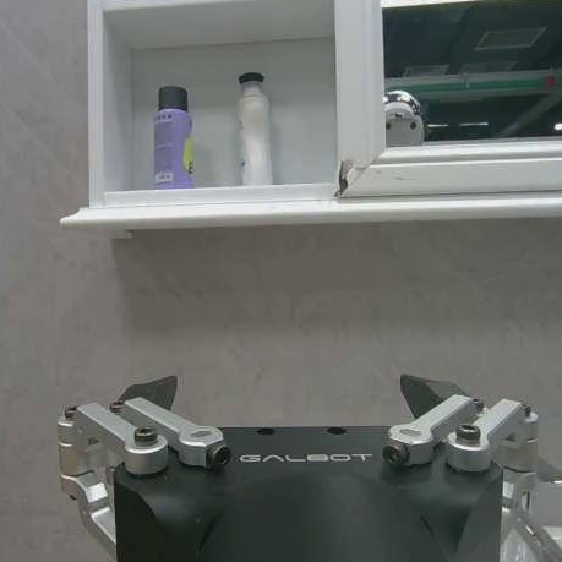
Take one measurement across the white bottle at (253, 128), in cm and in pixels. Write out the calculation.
Real size ≈ 3.4 cm
Opposite edges: (240, 129), (270, 128)
Size in the image = √((270 - 240)² + (129 - 128)²) = 30 px
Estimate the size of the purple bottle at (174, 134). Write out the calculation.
Real size ≈ 11.3 cm
Opposite edges: (174, 87), (174, 187)
Size in the image = 187 - 87 = 100 px
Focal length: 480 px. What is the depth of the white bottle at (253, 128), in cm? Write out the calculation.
Distance = focal length × real size / size in the image = 480 × 3.4 / 30 = 54.4 cm
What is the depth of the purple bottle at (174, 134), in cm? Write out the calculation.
Distance = focal length × real size / size in the image = 480 × 11.3 / 100 = 54.2 cm
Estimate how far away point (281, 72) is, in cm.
59.7
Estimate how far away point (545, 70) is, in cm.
51.1
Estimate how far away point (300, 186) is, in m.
0.50
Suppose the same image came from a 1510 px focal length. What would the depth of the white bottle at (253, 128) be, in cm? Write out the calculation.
Distance = focal length × real size / size in the image = 1510 × 3.4 / 30 = 171.1 cm
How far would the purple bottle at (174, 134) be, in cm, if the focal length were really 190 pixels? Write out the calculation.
Distance = focal length × real size / size in the image = 190 × 11.3 / 100 = 21.5 cm
